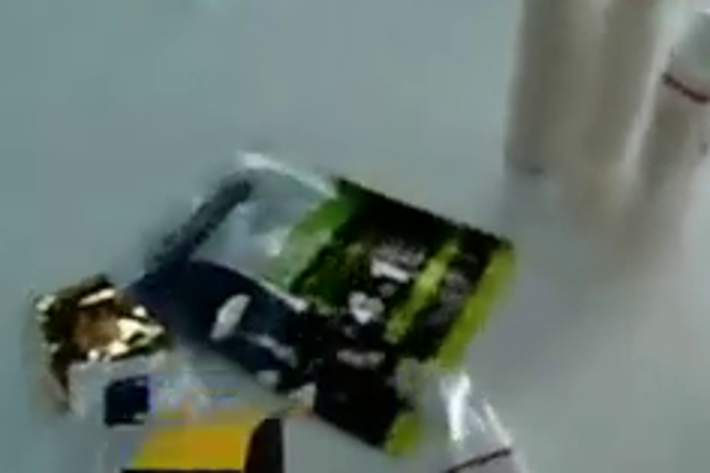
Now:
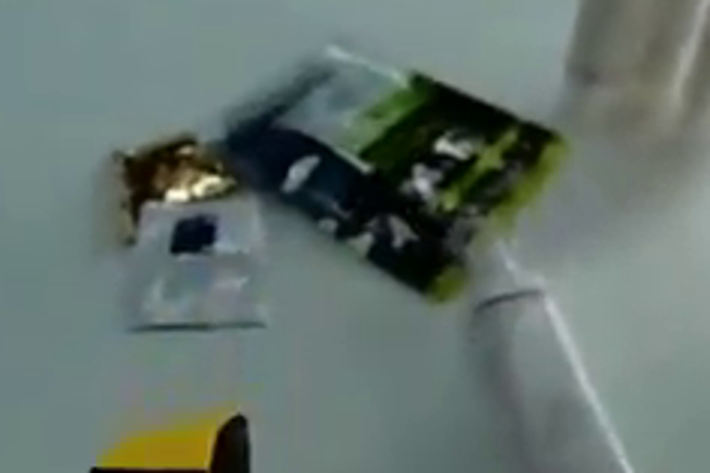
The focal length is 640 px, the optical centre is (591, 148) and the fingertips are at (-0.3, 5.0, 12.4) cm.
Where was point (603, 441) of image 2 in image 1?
out of view
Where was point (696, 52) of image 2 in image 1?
[647, 131]
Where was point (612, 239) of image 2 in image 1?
[573, 355]
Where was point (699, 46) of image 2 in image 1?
[650, 124]
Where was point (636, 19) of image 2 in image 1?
[579, 99]
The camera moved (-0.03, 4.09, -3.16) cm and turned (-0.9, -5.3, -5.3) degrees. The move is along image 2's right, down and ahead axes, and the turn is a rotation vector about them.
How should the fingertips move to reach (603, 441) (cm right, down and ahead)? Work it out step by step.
Same point in image 1: out of view, so can't triangulate
Depth by eye ≈ 18.5 cm
Right of the camera ≈ 0.4 cm
Down from the camera ≈ 9.1 cm
Offset = (right, down, depth) - fingertips = (0.4, 9.1, 18.5) - (-0.3, 5.0, 12.4) = (0.7, 4.1, 6.1) cm
Would the fingertips close on that exact spot? no
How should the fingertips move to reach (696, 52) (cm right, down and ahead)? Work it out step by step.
Same point in image 1: (647, 131)
Lens distortion: small
With the camera's turn undone = (647, 131) rotated by (0.9, 5.3, 5.3) degrees = (709, 129)
Shift in y = 129 - 52 = 77 px
Pixels from centre = 129 - 148 = -19 px
Depth = (focal length · move down - pixels from centre · move ahead) / shift = (640 · 4.09 - (-19) · (-3.16)) / 77 = (2617.6 - 60.04) / 77 = 2557.56 / 77 = 33.2 cm
Right of the camera = (x - centre x) · depth / focal length = (696 - 591) · 33.2 / 640 = 5.4 cm
Down from the camera = (y - centre y) · depth / focal length = (52 - 148) · 33.2 / 640 = -5.0 cm
Offset = (right, down, depth) - fingertips = (5.4, -5.0, 33.2) - (-0.3, 5.0, 12.4) = (5.7, -10.0, 20.8) cm
Would the fingertips close on that exact spot? no
